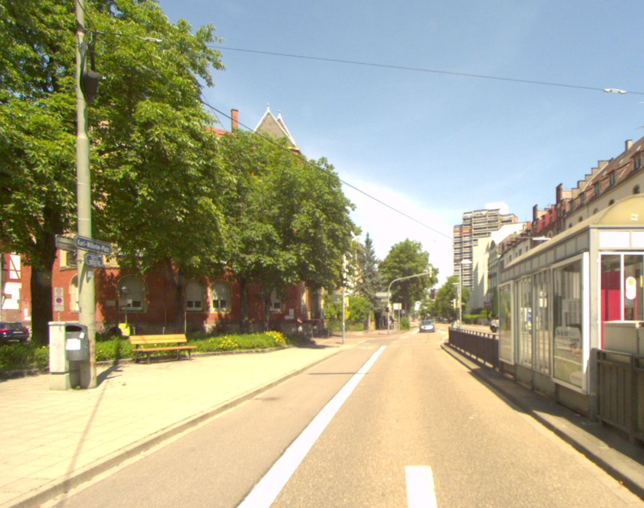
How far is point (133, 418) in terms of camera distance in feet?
23.9

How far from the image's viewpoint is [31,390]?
990 centimetres

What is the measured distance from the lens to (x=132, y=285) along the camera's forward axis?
34.8 m

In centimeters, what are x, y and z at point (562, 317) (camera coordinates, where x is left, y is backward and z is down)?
(-350, -579, 90)

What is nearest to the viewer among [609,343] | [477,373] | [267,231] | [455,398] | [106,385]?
[609,343]

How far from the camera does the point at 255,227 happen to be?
25.9 metres

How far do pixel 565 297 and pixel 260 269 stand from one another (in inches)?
718

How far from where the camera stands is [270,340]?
65.5 ft

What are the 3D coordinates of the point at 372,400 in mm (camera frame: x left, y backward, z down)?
(-1052, -8406, 2942)

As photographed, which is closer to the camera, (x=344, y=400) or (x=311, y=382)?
(x=344, y=400)

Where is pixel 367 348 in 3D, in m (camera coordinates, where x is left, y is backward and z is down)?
(-2.80, -25.14, 5.53)

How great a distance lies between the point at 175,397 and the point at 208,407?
4.12ft

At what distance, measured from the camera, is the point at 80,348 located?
899 cm

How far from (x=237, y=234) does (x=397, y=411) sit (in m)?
16.2

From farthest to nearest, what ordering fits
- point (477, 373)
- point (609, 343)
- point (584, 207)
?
1. point (584, 207)
2. point (477, 373)
3. point (609, 343)

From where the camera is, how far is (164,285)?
118 ft

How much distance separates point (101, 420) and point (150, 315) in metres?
29.2

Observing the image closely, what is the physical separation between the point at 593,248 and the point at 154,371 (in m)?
11.7

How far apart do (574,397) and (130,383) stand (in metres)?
9.71

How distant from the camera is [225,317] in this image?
3798 cm

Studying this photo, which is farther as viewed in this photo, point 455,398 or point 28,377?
point 28,377

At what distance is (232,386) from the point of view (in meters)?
10.5
